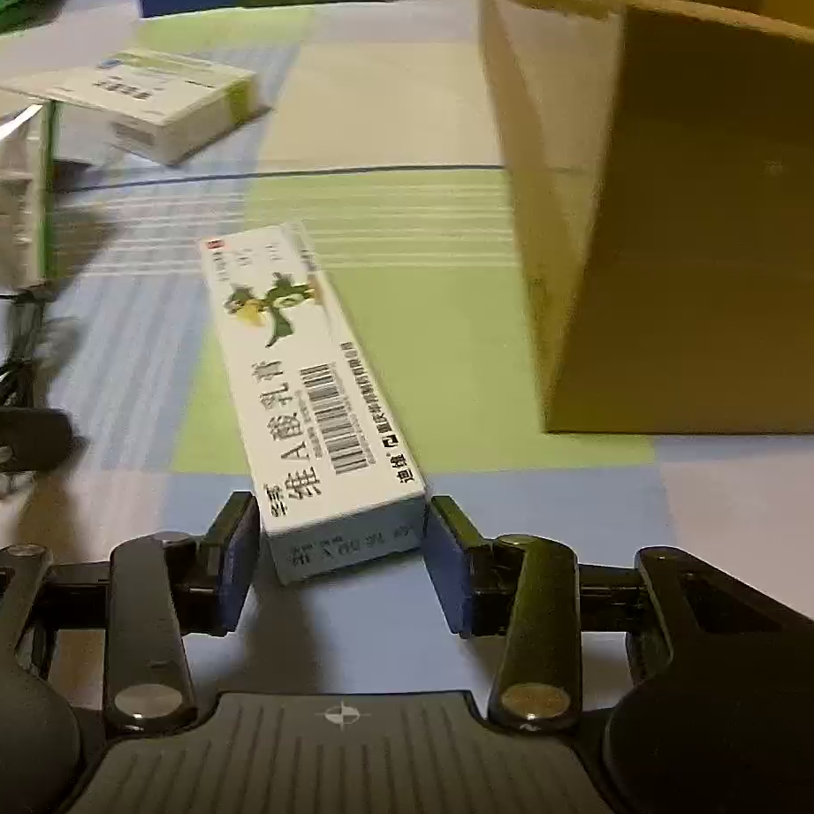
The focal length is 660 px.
Prompt: Poking the flat white box seen at column 167, row 102 so it moves toward the image's vertical centre line: left or right side? Answer in JSON.
Response: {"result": "left"}

Prompt: In a selfie-style mirrored version of this photo, is the flat white box seen at column 167, row 102 on the left side? Answer in JSON.
Response: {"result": "no"}

Prompt: To push the open cardboard box seen at column 741, row 200 aside, should the gripper travel along the right or left part of the frame? Answer in JSON.
Response: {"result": "right"}

Prompt: Starting from the middle of the photo, should the arm slide left or right to touch the open cardboard box seen at column 741, row 200? Answer in JSON.
Response: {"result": "right"}

